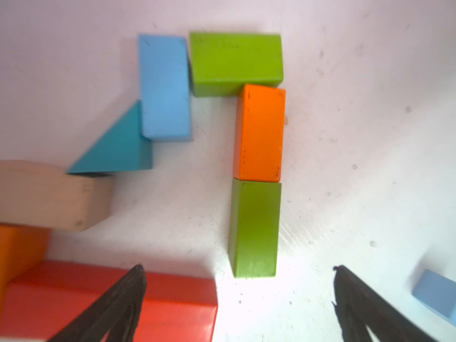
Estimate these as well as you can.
the orange brick near <261, 102> horizontal side vs hand: right
the plain block near <162, 50> horizontal side vs hand: left
the plain block near <162, 50> distance to camera: 11.5 centimeters
viewer distance to the orange brick near <261, 102>: 12.6 centimeters
